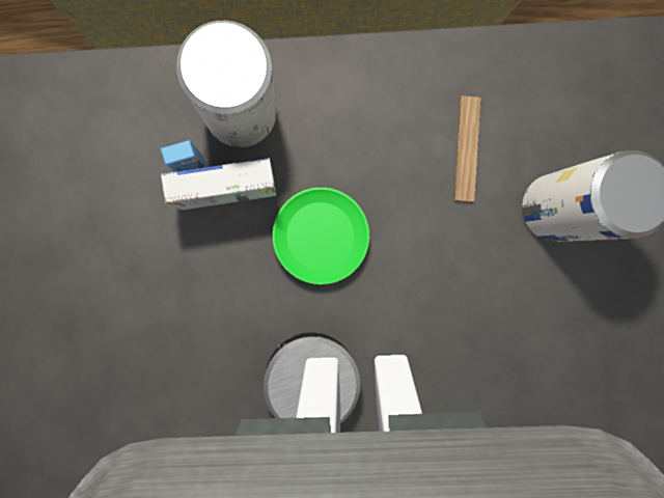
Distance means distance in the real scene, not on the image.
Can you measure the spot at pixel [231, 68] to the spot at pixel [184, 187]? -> around 10.4 centimeters
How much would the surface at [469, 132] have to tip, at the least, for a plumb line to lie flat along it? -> around 90 degrees
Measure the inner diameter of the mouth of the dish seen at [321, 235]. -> around 8.5 centimeters
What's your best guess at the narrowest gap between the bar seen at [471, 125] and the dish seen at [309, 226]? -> around 9.0 centimeters
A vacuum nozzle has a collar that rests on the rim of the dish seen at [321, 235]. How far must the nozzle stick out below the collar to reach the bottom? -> around 1.2 centimeters
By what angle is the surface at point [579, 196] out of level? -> around 90 degrees
